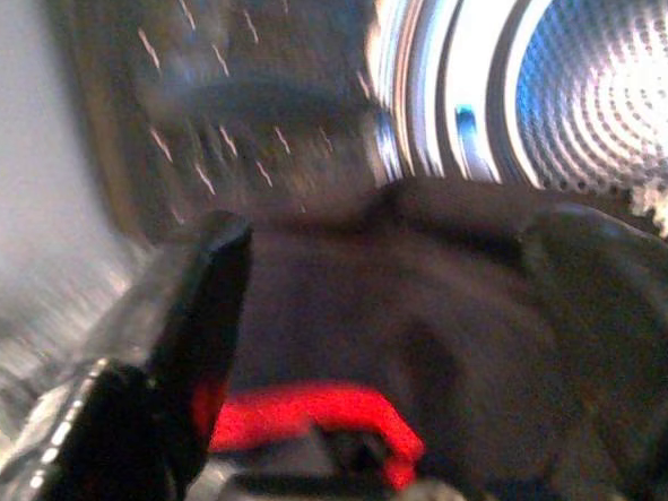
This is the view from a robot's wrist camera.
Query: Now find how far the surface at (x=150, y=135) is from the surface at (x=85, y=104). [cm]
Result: The distance is about 6.0 cm.
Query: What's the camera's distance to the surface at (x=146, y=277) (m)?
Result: The surface at (x=146, y=277) sits about 0.066 m away.
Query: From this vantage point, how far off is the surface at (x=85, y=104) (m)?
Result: It's about 0.266 m away.
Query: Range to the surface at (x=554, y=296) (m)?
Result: It's about 0.088 m away.
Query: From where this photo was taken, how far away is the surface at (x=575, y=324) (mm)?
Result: Around 81 mm.
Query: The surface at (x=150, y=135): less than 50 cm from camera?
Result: Yes
